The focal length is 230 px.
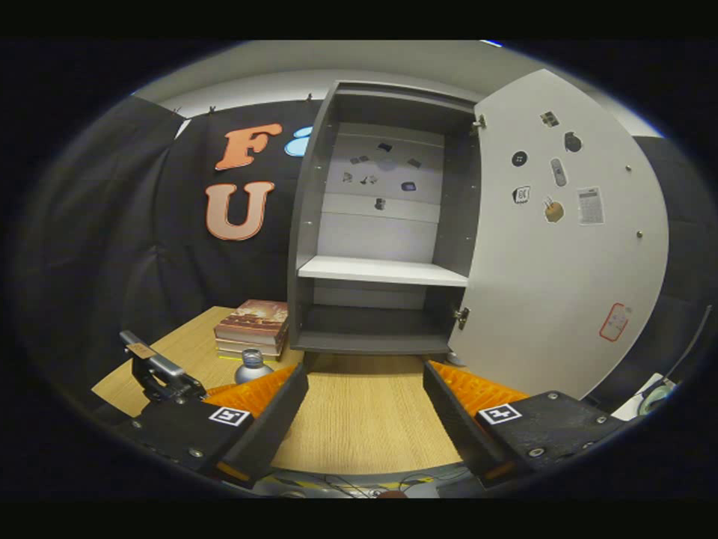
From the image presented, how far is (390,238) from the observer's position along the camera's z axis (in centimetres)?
76.3

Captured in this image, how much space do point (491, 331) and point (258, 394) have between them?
16.14 inches

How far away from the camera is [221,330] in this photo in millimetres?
501

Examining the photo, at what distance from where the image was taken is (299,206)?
41.2 centimetres

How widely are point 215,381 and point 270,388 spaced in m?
0.46

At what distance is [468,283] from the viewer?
0.48 m

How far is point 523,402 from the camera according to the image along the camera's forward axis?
2.24 inches

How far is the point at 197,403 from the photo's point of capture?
2.40 inches

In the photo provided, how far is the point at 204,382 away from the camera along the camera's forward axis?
37.0 centimetres

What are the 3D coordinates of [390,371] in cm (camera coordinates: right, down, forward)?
(8.6, 31.8, 56.4)

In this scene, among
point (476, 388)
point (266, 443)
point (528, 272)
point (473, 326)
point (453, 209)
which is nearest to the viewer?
point (266, 443)

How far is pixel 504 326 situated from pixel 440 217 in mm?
507

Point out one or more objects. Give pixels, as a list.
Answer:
- desk (362, 419)
- cabinet door (568, 239)
- pale shelf (382, 271)

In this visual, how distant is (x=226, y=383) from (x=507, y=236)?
0.69 metres

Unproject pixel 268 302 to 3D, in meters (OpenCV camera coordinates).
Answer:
(-0.308, 0.124, 0.722)

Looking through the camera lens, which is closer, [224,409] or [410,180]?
[224,409]

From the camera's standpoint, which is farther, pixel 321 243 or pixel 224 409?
pixel 321 243

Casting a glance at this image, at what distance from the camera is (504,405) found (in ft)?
0.20
